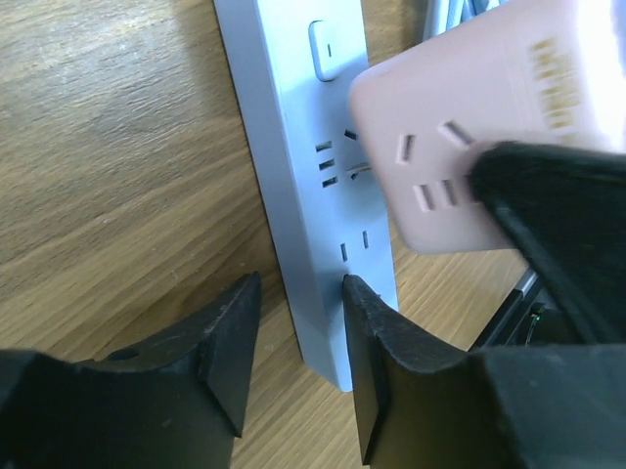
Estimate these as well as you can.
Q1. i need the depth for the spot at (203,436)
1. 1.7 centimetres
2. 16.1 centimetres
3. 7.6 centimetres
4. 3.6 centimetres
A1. 3. 7.6 centimetres

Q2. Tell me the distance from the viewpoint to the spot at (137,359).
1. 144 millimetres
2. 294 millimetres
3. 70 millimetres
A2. 3. 70 millimetres

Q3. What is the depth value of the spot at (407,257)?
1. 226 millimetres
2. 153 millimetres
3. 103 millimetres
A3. 1. 226 millimetres

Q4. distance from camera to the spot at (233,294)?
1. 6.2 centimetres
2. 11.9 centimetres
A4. 2. 11.9 centimetres

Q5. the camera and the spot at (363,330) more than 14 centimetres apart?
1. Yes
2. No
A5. 2. No

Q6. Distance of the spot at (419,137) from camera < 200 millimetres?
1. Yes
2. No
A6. 1. Yes

